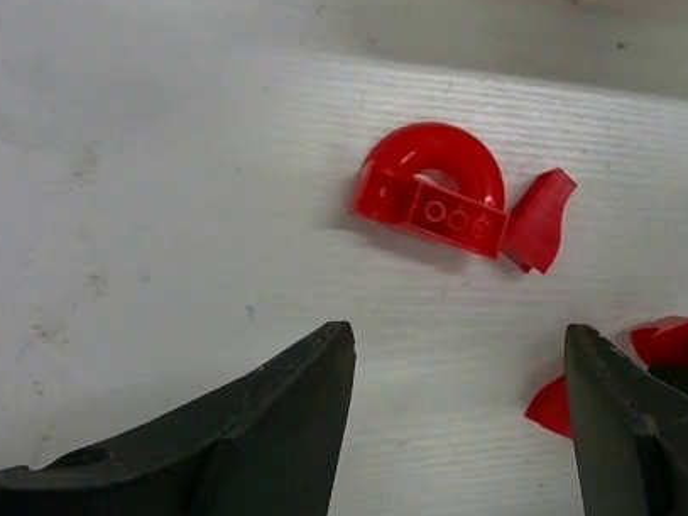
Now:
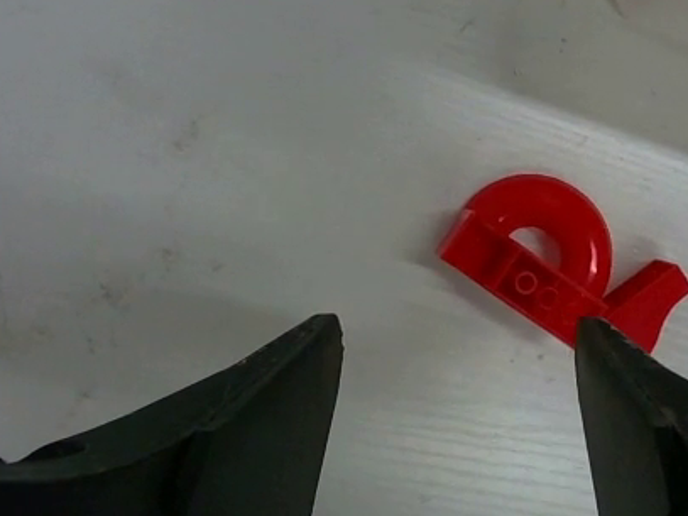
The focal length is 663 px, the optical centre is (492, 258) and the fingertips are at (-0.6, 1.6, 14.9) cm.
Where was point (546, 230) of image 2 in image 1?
[440, 167]
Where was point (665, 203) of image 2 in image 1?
[533, 123]
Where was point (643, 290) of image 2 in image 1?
[536, 196]
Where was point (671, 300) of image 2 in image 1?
[562, 199]
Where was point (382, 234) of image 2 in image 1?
[294, 209]
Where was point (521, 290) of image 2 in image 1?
[432, 218]
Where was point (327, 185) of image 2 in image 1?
[231, 176]
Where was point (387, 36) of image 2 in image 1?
[250, 32]
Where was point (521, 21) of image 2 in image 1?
out of view
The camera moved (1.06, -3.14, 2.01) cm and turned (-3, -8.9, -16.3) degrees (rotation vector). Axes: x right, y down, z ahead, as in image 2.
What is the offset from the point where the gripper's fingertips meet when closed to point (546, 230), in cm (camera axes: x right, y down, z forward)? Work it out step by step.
Same point in image 1: (440, 167)
Lens distortion: small
Without the rotation = (440, 167) rotated by (3, 8.9, 16.3) degrees = (575, 135)
Shift in y = 135 - 230 = -95 px
Pixels from centre = 135 - 258 = -123 px
Depth = (focal length * move down - pixels from centre * move ahead) / shift = (663 * (-3.14) - (-123) * 2.01) / (-95) = (-2081.82 - (-247.23)) / (-95) = -1834.59 / (-95) = 19.3 cm
Right of the camera = (x - centre x) * depth / focal length = (546 - 492) * 19.3 / 663 = 1.6 cm
Down from the camera = (y - centre y) * depth / focal length = (230 - 258) * 19.3 / 663 = -0.8 cm
Offset = (right, down, depth) - fingertips = (1.6, -0.8, 19.3) - (-0.6, 1.6, 14.9) = (2.2, -2.4, 4.4) cm
Would closing now pinch that exact spot? no
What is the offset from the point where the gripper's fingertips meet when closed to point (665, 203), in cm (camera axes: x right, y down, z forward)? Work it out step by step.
Same point in image 1: (533, 123)
Lens distortion: small
Without the rotation = (533, 123) rotated by (3, 8.9, 16.3) degrees = (681, 115)
Shift in y = 115 - 203 = -88 px
Pixels from centre = 115 - 258 = -143 px
Depth = (focal length * move down - pixels from centre * move ahead) / shift = (663 * (-3.14) - (-143) * 2.01) / (-88) = (-2081.82 - (-287.43)) / (-88) = -1794.39 / (-88) = 20.4 cm
Right of the camera = (x - centre x) * depth / focal length = (665 - 492) * 20.4 / 663 = 5.3 cm
Down from the camera = (y - centre y) * depth / focal length = (203 - 258) * 20.4 / 663 = -1.7 cm
Offset = (right, down, depth) - fingertips = (5.3, -1.7, 20.4) - (-0.6, 1.6, 14.9) = (5.9, -3.3, 5.5) cm
Would closing now pinch that exact spot? no
